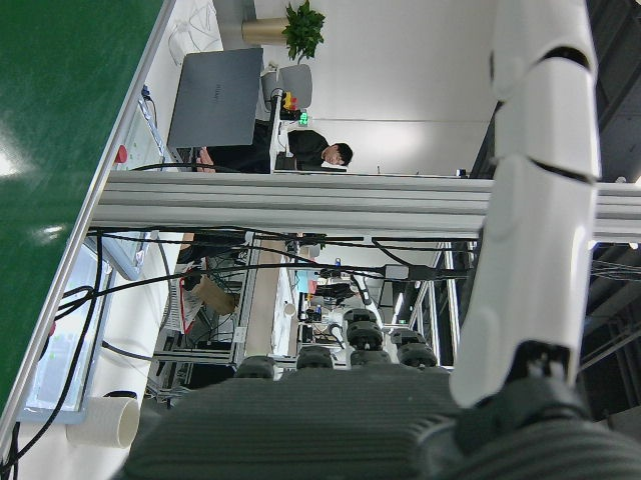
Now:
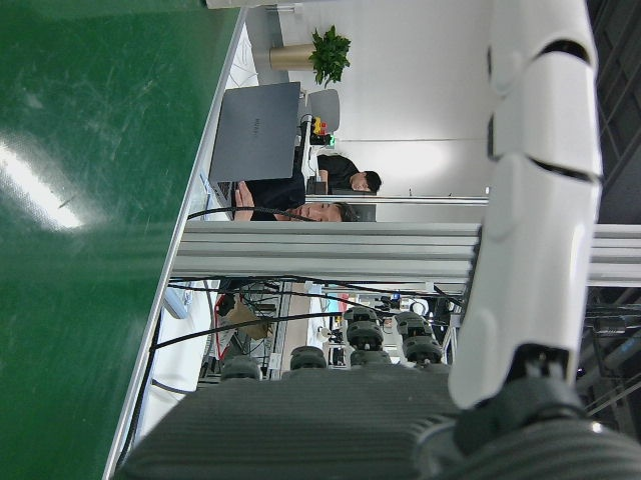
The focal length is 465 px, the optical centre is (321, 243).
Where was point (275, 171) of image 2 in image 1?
[236, 138]
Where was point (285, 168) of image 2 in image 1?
[246, 135]
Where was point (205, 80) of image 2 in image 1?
[138, 20]
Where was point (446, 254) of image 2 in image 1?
[383, 207]
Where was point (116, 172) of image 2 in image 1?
[25, 94]
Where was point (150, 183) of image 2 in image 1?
[68, 113]
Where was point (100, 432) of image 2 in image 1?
[6, 352]
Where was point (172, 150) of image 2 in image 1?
[96, 84]
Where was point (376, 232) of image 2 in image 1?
[316, 185]
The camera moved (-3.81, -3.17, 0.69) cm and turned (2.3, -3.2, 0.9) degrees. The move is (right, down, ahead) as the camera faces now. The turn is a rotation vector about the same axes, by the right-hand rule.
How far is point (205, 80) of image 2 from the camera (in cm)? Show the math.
Same point in image 1: (138, 20)
Lens distortion: small
With the camera's turn undone = (138, 20) rotated by (-2.3, 3.2, -0.9) degrees = (167, 49)
Shift in x = 167 - 205 = -38 px
Pixels from centre = 167 - 321 = -154 px
Depth = (focal length · move right - pixels from centre · move ahead) / shift = (465 · (-3.81) - (-154) · 0.69) / (-38) = (-1771.65 - (-106.26)) / (-38) = -1665.39 / (-38) = 43.8 cm
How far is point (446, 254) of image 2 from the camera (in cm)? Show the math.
Same point in image 1: (383, 207)
Lens distortion: small
With the camera's turn undone = (383, 207) rotated by (-2.3, 3.2, -0.9) degrees = (409, 224)
Shift in x = 409 - 446 = -37 px
Pixels from centre = 409 - 321 = 88 px
Depth = (focal length · move right - pixels from centre · move ahead) / shift = (465 · (-3.81) - 88 · 0.69) / (-37) = (-1771.65 - 60.72) / (-37) = -1832.37 / (-37) = 49.5 cm
